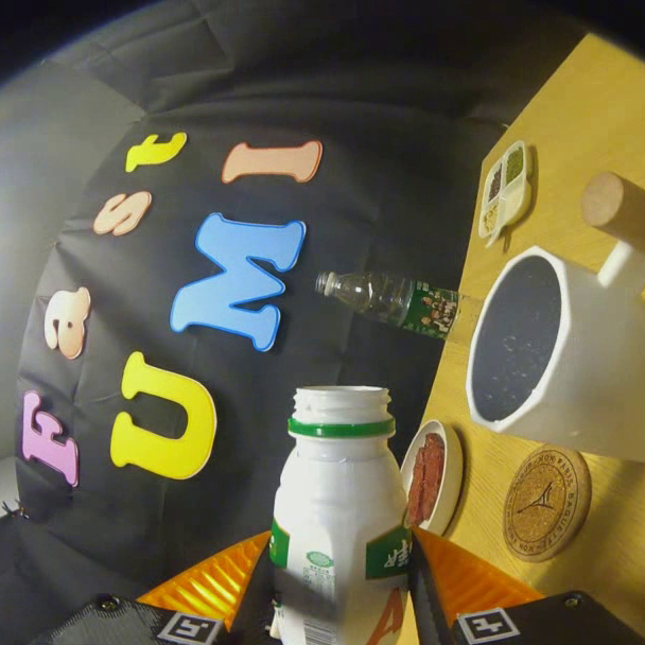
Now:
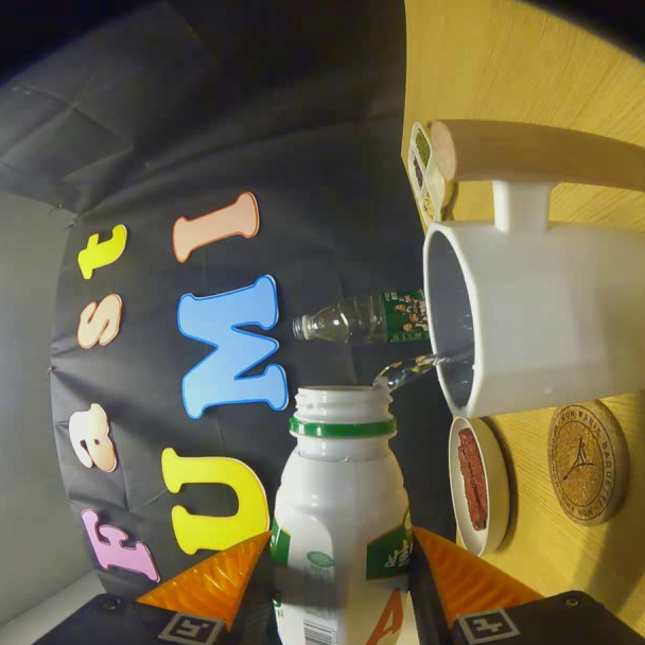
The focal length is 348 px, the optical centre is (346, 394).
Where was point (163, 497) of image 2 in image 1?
[114, 399]
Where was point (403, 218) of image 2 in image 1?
[456, 217]
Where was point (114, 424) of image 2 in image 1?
[93, 313]
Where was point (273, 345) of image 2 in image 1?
[279, 287]
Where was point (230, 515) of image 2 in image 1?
[174, 437]
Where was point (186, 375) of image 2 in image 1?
[183, 287]
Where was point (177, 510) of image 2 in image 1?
[122, 417]
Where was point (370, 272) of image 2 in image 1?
[400, 253]
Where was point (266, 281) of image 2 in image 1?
[298, 227]
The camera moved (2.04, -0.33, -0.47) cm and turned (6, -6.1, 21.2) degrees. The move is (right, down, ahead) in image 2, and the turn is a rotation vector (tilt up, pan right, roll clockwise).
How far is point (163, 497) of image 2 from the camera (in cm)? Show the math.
Match in image 1: (114, 399)
Lens distortion: too large to triangulate
Depth by eye ≈ 82.0 cm
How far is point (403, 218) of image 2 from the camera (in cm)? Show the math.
Match in image 1: (456, 217)
Lens distortion: too large to triangulate
Depth by eye ≈ 73.3 cm
